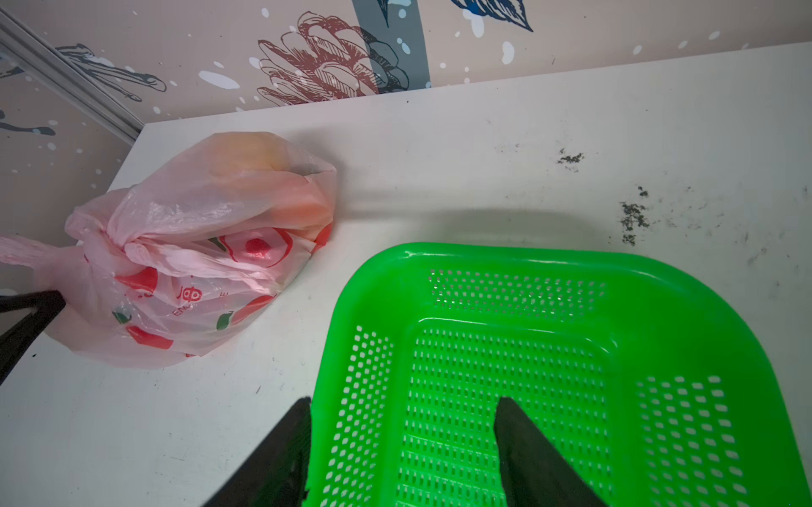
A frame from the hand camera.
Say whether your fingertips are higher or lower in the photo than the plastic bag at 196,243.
Lower
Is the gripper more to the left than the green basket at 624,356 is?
Yes
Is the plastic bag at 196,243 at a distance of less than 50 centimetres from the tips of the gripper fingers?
Yes
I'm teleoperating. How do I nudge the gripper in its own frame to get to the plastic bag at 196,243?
Left: 18.9 centimetres, then down: 2.1 centimetres, then forward: 16.6 centimetres
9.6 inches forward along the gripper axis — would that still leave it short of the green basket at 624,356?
No
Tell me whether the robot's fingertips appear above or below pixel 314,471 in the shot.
Above
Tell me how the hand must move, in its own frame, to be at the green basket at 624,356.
Right: 18.6 centimetres, then down: 9.5 centimetres, then forward: 11.7 centimetres
